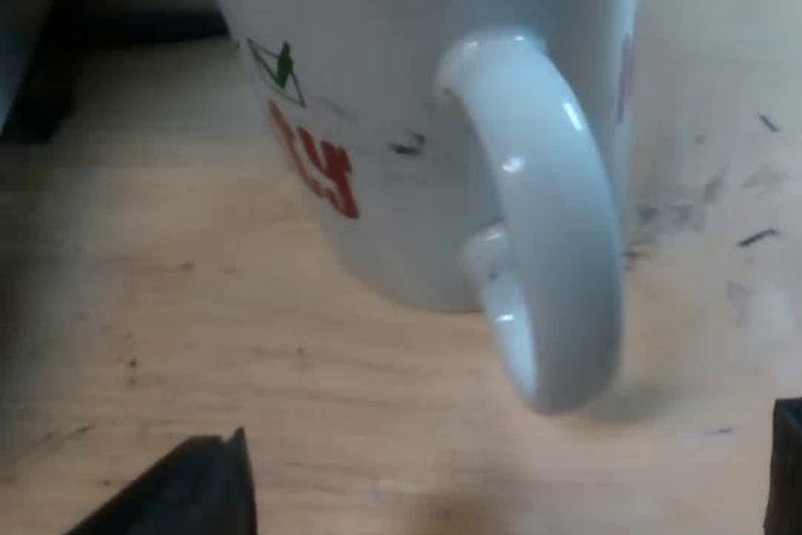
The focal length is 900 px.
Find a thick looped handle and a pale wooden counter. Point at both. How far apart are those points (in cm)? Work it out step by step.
Thick looped handle: at (552, 230), depth ≈ 13.0 cm
Pale wooden counter: at (297, 400), depth ≈ 20.6 cm
Gap in the image plane ≈ 6.3 cm
Depth gap = 20.6 − 13.0 = 7.6 cm
Distance = √(gap in the image plane² + depth gap²) = √(6.3² + 7.6²) = 9.9 cm
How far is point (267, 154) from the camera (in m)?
0.249
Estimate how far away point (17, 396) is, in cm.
21.2
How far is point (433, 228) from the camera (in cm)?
18.5
